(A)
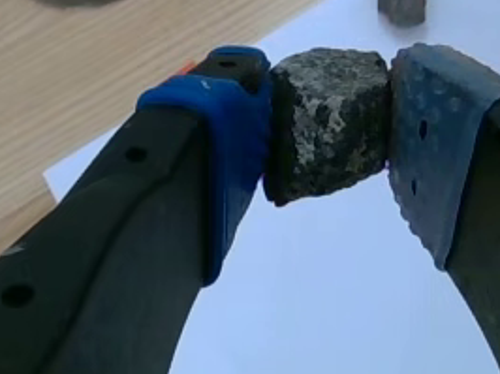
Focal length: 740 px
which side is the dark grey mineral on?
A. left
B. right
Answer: B
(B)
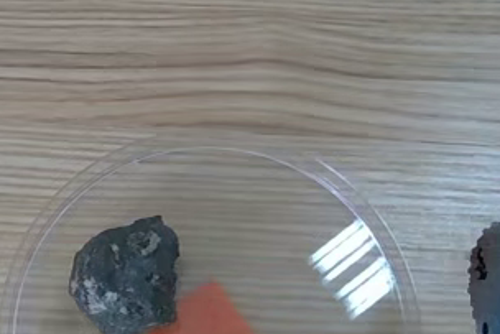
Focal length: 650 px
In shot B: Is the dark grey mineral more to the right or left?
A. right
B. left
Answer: B
